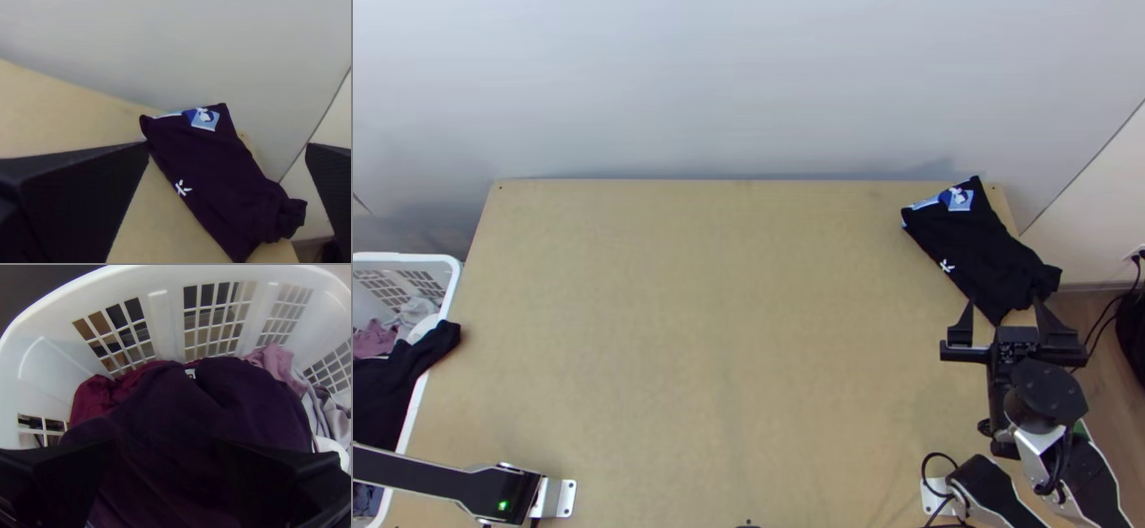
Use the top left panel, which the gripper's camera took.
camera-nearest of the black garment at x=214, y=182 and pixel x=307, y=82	the black garment at x=214, y=182
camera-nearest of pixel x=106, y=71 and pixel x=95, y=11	pixel x=95, y=11
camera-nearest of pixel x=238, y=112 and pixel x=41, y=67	pixel x=41, y=67
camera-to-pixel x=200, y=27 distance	55 centimeters
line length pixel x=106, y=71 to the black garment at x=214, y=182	39 centimeters
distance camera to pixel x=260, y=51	59 centimeters
